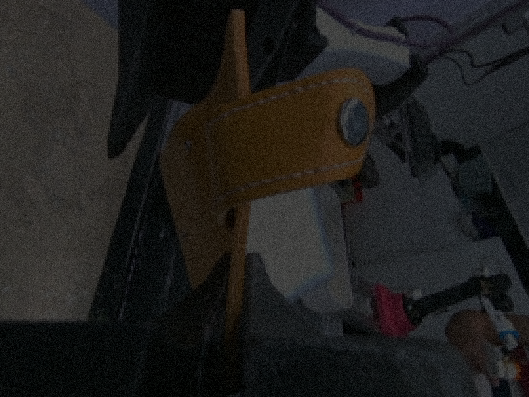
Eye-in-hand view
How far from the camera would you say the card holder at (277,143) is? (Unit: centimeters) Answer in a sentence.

The card holder at (277,143) lies at roughly 9.1 cm from the camera.

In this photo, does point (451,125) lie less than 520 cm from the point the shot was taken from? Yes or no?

Yes

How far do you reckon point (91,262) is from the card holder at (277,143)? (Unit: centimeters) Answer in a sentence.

From point (91,262) to the card holder at (277,143) it is 46.3 cm.

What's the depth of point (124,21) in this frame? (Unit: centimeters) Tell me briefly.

The photo places point (124,21) at a depth of 19.6 cm.

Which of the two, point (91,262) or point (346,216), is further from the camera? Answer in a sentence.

Between point (346,216) and point (91,262), the one that lies farther from the camera is point (346,216).

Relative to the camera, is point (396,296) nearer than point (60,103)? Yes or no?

No

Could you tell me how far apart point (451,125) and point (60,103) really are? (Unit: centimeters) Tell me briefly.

As the crow flies, point (451,125) to point (60,103) is 299.4 cm.

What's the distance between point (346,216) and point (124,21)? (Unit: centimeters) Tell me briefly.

The estimated distance from point (124,21) to point (346,216) is 314.3 cm.

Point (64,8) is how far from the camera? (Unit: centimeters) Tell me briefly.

Looking through the camera, point (64,8) is about 62.3 cm away.

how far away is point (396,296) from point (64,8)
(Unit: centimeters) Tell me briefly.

Going straight from point (64,8) to point (396,296) covers 106.7 cm.

